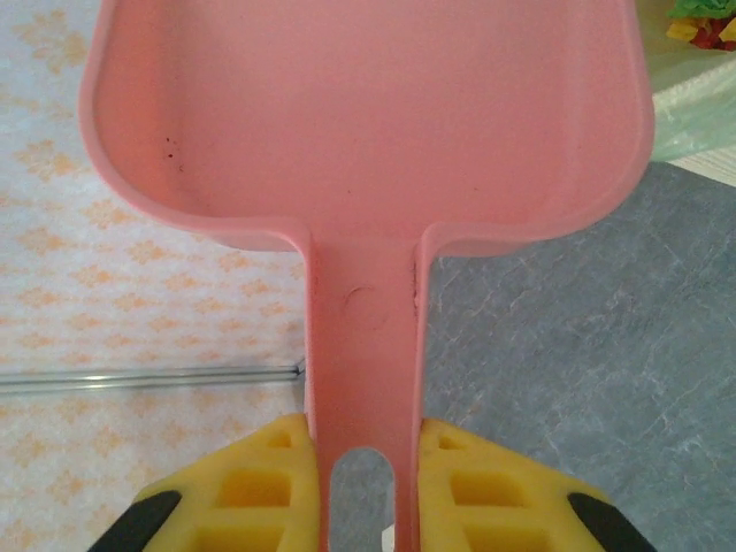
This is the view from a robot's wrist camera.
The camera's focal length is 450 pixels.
Using depth, how far is the spot at pixel (354, 412) from the pan at pixel (368, 115)? (Unit: centimeters)

8.5

Taking depth into account, what's the distance between the spot at pixel (52, 138) and the spot at pixel (50, 96)? (Unit: centimeters)

5.2

How distant is the spot at pixel (212, 393) from the spot at pixel (674, 248)? (Unit: centimeters)

93.3

What's the camera's distance to the pan at pixel (368, 115)? (Unit: centimeters)

13.2

Next, the distance between the spot at pixel (702, 296) and the spot at pixel (322, 78). (Unit: centimeters)

45.7

Is the spot at pixel (212, 393) or is the spot at pixel (52, 138) the farther one from the camera?

spot at pixel (212, 393)

